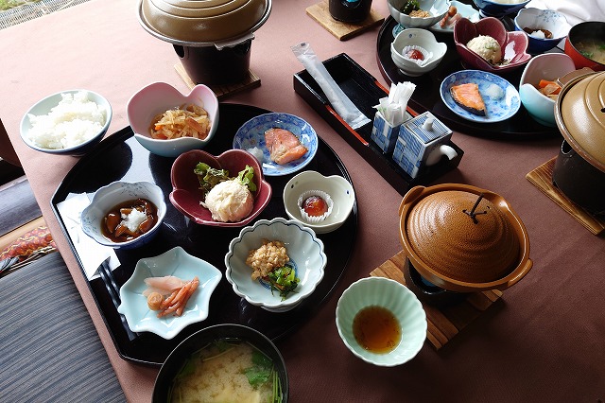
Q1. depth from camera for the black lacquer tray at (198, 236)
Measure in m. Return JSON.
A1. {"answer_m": 0.710}

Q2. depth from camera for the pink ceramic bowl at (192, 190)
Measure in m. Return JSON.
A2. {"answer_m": 0.748}

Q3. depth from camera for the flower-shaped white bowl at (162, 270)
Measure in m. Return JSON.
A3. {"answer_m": 0.662}

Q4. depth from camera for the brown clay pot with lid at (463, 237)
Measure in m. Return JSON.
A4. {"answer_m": 0.556}

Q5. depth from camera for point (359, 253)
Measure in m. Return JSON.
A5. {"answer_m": 0.711}

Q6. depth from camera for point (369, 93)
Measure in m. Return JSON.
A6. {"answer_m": 0.899}

